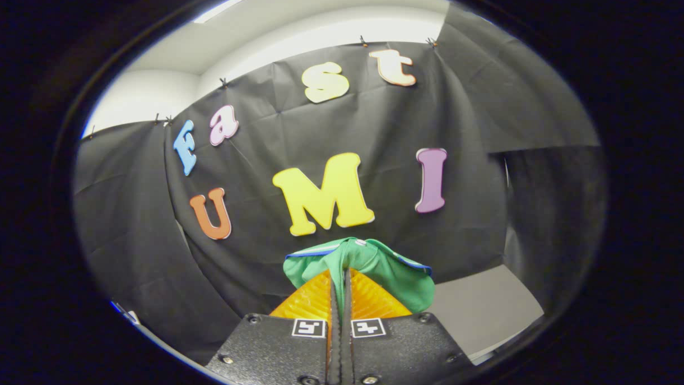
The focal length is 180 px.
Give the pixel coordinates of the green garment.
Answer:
(389, 269)

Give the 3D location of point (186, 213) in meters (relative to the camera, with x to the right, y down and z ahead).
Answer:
(-0.944, 0.123, 0.808)

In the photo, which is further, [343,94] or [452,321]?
[343,94]

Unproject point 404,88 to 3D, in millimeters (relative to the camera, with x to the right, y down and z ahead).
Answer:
(257, -502, 615)

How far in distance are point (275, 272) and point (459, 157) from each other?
107.8 centimetres

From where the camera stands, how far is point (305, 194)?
718 mm

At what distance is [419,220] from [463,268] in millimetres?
426

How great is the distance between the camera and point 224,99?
70.8cm

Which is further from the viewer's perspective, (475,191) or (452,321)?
(475,191)

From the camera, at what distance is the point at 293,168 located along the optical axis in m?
0.711

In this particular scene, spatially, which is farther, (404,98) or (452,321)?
(404,98)

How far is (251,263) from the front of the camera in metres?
0.831

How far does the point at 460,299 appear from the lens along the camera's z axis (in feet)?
0.992

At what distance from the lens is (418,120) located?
640mm

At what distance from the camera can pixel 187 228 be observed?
2.626 ft

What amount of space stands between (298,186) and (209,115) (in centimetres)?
73.0

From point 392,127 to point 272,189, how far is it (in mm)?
567

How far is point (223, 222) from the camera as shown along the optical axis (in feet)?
2.654
